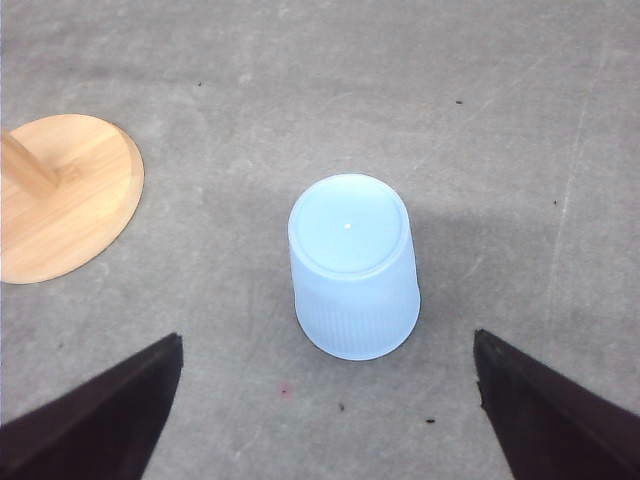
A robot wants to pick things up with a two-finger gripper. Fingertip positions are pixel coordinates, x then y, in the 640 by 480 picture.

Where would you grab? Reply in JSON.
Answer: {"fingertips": [[276, 275], [429, 254]]}

